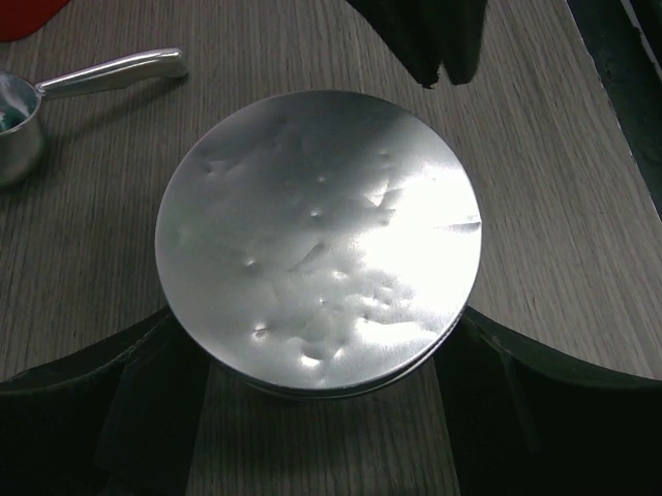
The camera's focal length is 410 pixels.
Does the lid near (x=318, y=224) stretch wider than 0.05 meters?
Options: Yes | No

Yes

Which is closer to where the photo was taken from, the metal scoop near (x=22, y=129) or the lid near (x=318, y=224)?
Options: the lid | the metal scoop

the lid

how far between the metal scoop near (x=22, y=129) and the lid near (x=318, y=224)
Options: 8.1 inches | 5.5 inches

5.5 inches

